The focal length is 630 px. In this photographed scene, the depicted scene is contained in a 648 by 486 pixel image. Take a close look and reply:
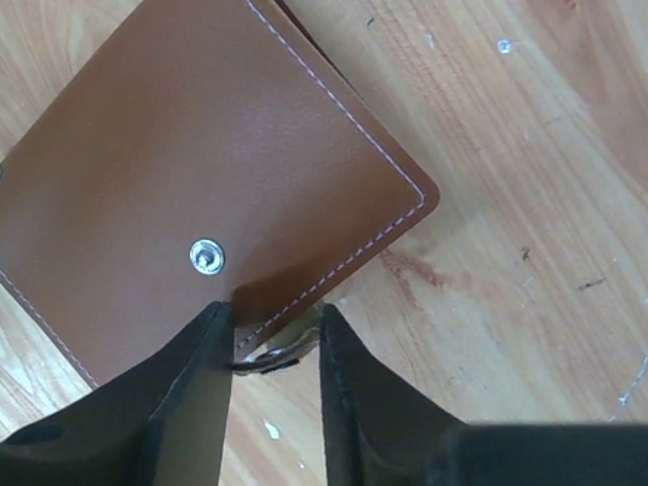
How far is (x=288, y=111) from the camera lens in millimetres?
134

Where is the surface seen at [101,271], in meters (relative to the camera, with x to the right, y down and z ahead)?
(-0.056, 0.007, 0.156)

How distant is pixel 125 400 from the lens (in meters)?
0.086

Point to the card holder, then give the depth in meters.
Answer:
(196,164), 0.144 meters

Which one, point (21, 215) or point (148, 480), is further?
point (21, 215)

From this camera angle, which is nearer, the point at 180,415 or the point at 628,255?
the point at 180,415

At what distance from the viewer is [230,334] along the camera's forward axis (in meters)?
0.139

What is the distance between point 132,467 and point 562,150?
12.5 cm

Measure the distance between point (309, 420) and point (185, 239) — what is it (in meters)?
0.077

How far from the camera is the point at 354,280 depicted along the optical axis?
0.173m

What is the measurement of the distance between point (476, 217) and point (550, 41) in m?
0.045

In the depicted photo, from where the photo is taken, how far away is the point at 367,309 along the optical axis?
0.176 meters

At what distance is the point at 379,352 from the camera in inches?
7.13

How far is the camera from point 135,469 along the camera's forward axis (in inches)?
2.48

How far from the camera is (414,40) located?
146 millimetres

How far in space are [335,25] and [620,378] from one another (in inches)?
4.73

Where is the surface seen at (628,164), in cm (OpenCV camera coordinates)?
(7.1, -1.8, 15.1)

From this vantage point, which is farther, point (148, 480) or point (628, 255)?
point (628, 255)
